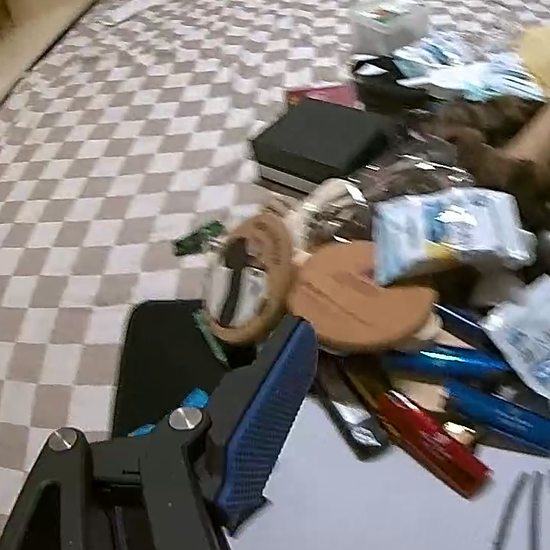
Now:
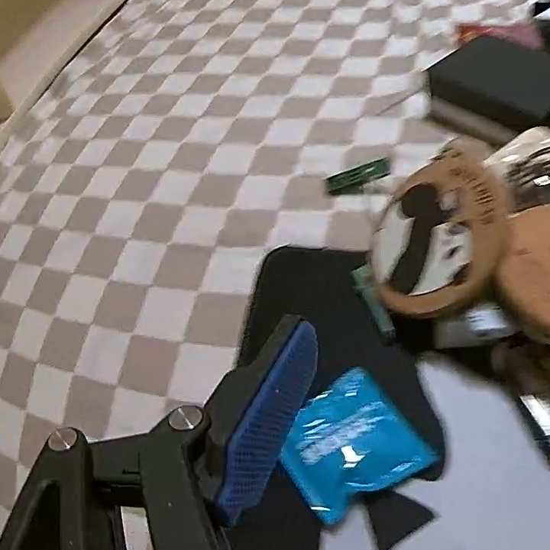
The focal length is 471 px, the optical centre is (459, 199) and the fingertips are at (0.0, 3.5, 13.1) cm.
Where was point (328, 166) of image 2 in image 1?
[177, 231]
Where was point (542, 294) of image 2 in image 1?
[324, 316]
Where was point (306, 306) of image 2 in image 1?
[164, 346]
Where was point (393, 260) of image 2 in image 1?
[219, 302]
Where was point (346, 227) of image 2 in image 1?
[190, 280]
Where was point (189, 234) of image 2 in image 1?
[73, 299]
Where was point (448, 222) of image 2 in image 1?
[250, 268]
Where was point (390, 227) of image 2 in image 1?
[215, 276]
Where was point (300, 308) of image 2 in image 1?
[159, 348]
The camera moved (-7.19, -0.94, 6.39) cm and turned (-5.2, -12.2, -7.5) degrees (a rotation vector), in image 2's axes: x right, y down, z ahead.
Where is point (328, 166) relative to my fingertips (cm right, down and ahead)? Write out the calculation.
Match in image 1: (177, 231)
Lens distortion: too large to triangulate
Depth ≈ 36.5 cm
Right of the camera ≈ -10.5 cm
Down from the camera ≈ -2.7 cm
From the fingertips = (right, down, depth) − fingertips = (-10.5, -2.7, 36.5) − (0.0, 3.5, 13.1) = (-10.5, -6.2, 23.4) cm
Between the fingers? no
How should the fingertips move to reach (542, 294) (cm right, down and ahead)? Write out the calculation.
Match in image 1: (324, 316)
Lens distortion: too large to triangulate
Depth ≈ 22.6 cm
Right of the camera ≈ 4.1 cm
Down from the camera ≈ 4.7 cm
From the fingertips = (right, down, depth) − fingertips = (4.1, 4.7, 22.6) − (0.0, 3.5, 13.1) = (4.1, 1.2, 9.5) cm
Between the fingers? no
